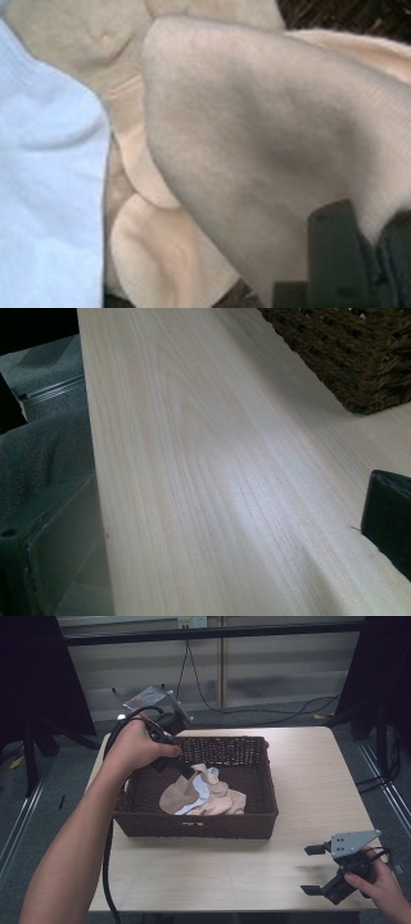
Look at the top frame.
<question>What distance separates the beige cloth at column 303, row 132 from the camera?</question>
<answer>about 120 millimetres</answer>
<question>From the camera, how far is the surface at column 9, row 262?</question>
<answer>about 287 millimetres</answer>
<question>Based on this photo, what's the distance between the surface at column 50, row 39 and the beige cloth at column 303, row 132?</question>
<answer>about 200 millimetres</answer>
<question>Which of the two, the surface at column 241, row 224 or the surface at column 50, row 39, is further from the camera?</question>
<answer>the surface at column 50, row 39</answer>
<question>Tell me the distance between the surface at column 216, row 140 and the surface at column 344, row 208.</question>
<answer>about 33 millimetres</answer>
<question>How far back from the lens is the surface at column 363, row 91?</question>
<answer>about 106 millimetres</answer>
<question>What distance is the surface at column 344, row 208 from the camera at?</question>
<answer>about 116 millimetres</answer>
